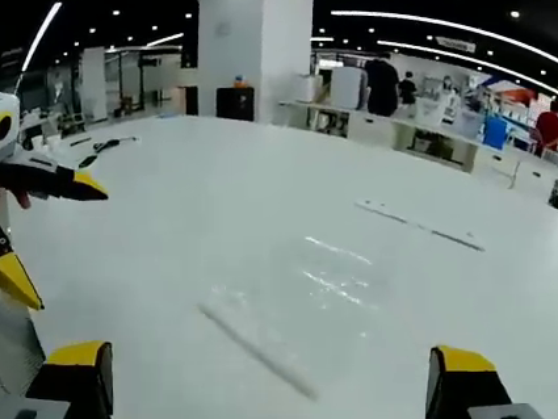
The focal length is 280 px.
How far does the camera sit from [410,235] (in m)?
0.47

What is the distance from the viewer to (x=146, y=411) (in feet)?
0.57

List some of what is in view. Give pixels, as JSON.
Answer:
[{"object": "clear plastic zip bag", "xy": [302, 311]}]

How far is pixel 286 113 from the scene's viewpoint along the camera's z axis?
113.31 inches

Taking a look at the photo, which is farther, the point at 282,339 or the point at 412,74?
the point at 412,74

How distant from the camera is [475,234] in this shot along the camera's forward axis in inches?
18.80

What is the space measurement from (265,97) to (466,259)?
8.330 ft

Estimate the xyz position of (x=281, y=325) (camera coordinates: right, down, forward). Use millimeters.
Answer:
(3, 126, 284)

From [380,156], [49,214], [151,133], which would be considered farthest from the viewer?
[151,133]

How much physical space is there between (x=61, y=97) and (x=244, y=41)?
16.652 feet

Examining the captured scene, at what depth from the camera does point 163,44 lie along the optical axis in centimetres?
518.0

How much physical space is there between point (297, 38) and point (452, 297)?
3.10 meters

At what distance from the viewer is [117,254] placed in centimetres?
37.3

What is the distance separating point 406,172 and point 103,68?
21.507 feet

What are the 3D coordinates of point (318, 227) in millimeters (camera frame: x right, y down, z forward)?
(68, 32, 478)

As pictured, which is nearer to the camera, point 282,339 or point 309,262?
point 282,339

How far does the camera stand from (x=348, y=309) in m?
0.31

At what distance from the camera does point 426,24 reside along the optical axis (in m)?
3.83
